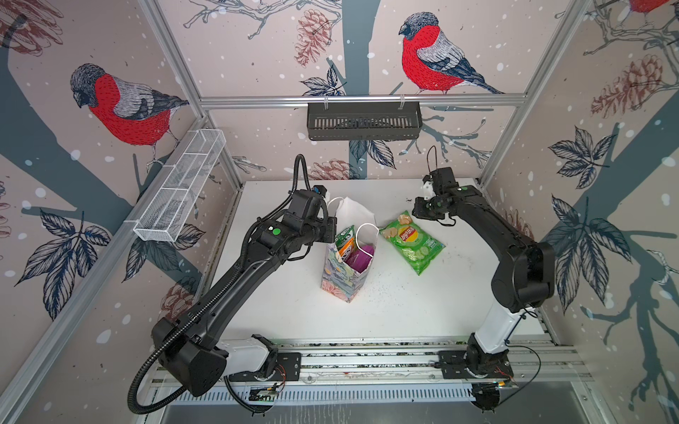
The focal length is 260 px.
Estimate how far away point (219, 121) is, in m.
1.025
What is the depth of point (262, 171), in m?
1.233
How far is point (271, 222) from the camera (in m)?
0.524
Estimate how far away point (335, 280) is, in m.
0.780
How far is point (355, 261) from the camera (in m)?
0.807
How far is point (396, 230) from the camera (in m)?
0.978
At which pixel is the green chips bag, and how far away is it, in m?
(408, 238), 0.969 m
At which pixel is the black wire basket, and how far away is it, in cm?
(341, 123), 106.7 cm
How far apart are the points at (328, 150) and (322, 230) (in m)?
0.596
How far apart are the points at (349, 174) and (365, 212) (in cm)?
48.6
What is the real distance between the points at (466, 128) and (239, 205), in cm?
103.3
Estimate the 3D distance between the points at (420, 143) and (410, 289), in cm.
61.5
